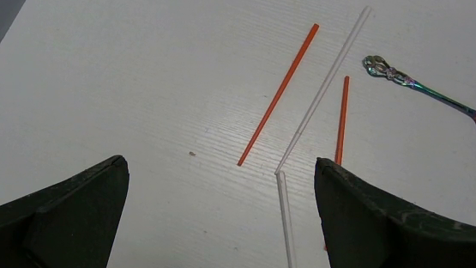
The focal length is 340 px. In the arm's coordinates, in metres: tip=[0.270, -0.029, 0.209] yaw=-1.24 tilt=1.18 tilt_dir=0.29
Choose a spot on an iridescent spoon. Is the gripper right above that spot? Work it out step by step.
Iridescent spoon: pixel (431, 94)
Spot straight below the gripper: (212, 201)
Error right in the image ≈ 0.245 m
Error up in the image ≈ 0.118 m
Image right, in the arm's axes = (cos(yaw), sin(yaw)) = (cos(-1.24), sin(-1.24)) = (0.325, -0.946)
Image up, in the arm's axes = (-sin(yaw), cos(yaw)) = (0.946, 0.325)
Move = error right × image right + error up × image up = 0.245 × (0.325, -0.946) + 0.118 × (0.946, 0.325) = (0.191, -0.193) m
Goal = tip + move = (0.270, -0.029) + (0.191, -0.193) = (0.461, -0.222) m
Distance to move = √(0.191² + (-0.193)²) = 0.272 m
Lined up (within 0.02 m)? 0.272 ≥ 0.02, so no
